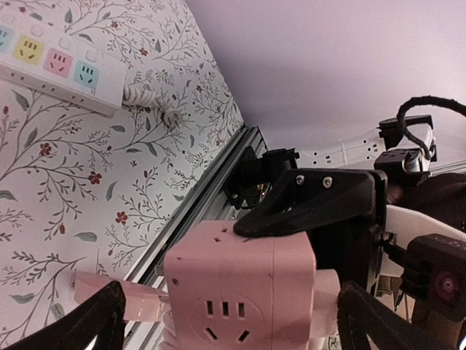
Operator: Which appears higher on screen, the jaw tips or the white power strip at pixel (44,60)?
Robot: the white power strip at pixel (44,60)
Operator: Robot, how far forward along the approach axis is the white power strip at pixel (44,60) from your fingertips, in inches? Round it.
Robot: 7in
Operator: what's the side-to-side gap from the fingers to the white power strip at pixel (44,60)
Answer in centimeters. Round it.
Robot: left by 21cm
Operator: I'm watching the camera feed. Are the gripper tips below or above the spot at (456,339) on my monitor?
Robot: above
